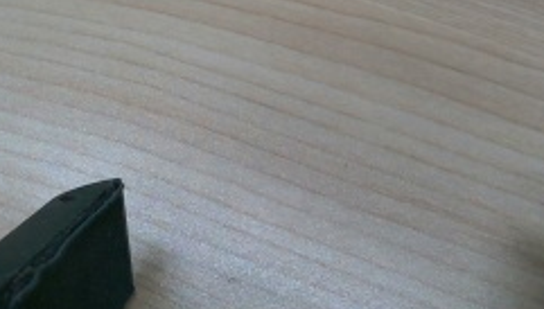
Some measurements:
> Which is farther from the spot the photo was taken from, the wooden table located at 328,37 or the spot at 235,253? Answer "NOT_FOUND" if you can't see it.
wooden table located at 328,37
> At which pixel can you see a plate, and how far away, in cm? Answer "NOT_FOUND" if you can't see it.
NOT_FOUND
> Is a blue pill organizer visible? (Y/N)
N
